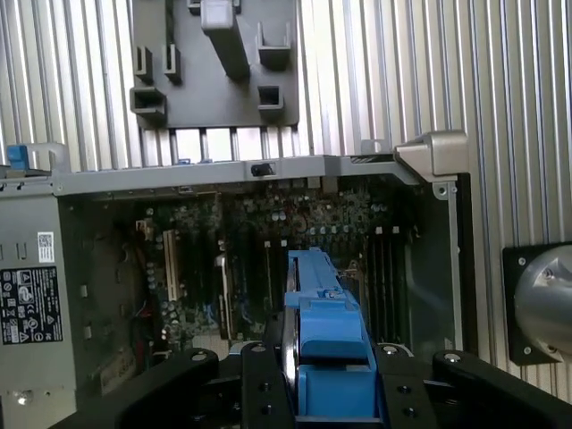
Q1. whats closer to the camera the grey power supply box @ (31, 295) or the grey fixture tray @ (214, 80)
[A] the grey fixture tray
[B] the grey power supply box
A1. B

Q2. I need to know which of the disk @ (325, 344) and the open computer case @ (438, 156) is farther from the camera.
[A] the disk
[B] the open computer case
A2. B

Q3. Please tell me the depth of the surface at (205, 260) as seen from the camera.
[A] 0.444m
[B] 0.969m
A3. A

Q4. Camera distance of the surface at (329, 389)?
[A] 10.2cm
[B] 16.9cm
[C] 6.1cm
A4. A

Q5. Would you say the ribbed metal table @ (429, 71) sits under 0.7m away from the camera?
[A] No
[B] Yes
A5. B

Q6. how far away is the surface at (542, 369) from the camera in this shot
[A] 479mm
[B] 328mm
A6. A

